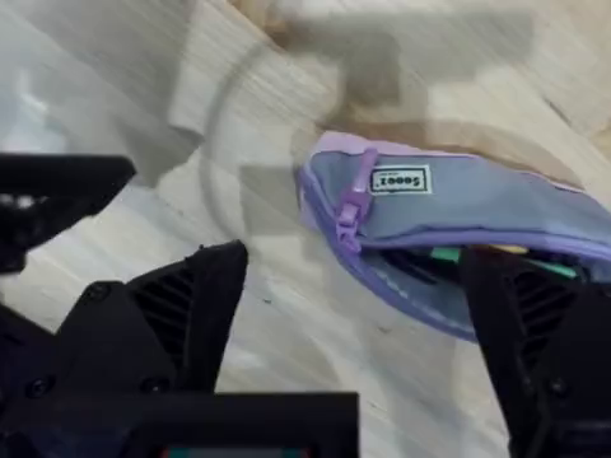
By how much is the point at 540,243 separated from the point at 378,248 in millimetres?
86

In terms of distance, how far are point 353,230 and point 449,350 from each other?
0.612ft

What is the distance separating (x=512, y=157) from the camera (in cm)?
32.1

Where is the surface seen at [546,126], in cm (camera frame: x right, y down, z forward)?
(17.0, -7.3, 31.3)

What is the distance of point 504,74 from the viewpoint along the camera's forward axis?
0.996ft

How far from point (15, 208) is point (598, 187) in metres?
0.358

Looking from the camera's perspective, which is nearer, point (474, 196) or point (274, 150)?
point (474, 196)

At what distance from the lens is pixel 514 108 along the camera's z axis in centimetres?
31.1

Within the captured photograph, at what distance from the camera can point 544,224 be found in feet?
0.770

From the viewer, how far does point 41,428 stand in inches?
4.16

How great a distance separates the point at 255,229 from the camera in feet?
1.162

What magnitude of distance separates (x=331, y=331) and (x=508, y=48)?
248 mm

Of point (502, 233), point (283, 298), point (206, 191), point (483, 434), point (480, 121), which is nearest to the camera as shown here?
point (502, 233)

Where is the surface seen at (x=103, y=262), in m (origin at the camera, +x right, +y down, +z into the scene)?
(-0.152, 0.025, 0.371)

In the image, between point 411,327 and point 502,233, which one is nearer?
point 502,233

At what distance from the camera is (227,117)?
1.074 feet

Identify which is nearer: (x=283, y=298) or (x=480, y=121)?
(x=480, y=121)

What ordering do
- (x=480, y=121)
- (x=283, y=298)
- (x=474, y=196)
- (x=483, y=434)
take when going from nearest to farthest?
1. (x=474, y=196)
2. (x=480, y=121)
3. (x=283, y=298)
4. (x=483, y=434)

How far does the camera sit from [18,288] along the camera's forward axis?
1.259ft

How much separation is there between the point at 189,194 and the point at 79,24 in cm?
12.7

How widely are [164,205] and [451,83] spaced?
22.2 centimetres

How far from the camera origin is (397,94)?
12.34 inches

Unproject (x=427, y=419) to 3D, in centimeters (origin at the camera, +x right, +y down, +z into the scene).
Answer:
(10.7, 16.8, 40.4)
